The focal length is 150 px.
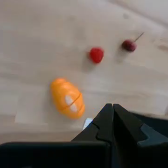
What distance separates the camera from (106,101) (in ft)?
0.94

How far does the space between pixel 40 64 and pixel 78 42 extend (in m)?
0.07

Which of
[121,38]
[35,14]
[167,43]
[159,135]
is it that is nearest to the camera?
[159,135]

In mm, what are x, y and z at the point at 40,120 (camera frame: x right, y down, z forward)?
(-73, 62, 263)

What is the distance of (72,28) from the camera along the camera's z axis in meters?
0.25

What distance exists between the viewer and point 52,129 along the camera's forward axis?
271 mm

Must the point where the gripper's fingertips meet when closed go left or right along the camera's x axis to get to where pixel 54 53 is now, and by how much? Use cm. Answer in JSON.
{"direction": "left", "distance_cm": 7.0}

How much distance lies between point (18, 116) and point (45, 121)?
0.04 metres

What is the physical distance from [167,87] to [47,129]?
0.26 m

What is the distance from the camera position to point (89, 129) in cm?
6.7

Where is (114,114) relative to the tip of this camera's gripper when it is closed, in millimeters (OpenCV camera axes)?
(-5, -3, -21)

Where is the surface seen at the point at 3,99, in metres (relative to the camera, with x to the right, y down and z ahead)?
(-0.121, 0.024, 0.242)

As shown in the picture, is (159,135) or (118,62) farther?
(118,62)

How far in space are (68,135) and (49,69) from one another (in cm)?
12.3

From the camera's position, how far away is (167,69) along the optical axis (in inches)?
12.27

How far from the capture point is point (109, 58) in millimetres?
275

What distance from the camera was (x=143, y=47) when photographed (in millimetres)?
289

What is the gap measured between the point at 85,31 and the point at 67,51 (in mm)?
46

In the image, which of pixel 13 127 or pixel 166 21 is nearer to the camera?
pixel 13 127

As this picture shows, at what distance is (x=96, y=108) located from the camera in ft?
0.94

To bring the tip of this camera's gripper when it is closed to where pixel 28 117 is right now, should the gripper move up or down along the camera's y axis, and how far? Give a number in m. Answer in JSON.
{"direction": "down", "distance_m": 0.034}

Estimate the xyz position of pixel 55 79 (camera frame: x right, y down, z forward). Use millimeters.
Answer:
(-44, -7, 246)

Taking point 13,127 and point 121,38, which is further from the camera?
point 121,38

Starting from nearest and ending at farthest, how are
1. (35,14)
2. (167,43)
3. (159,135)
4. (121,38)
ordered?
(159,135), (35,14), (121,38), (167,43)

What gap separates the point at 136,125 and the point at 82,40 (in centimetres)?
21.4

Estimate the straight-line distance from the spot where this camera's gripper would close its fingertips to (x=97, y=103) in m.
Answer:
0.18

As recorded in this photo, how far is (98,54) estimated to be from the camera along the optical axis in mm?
243
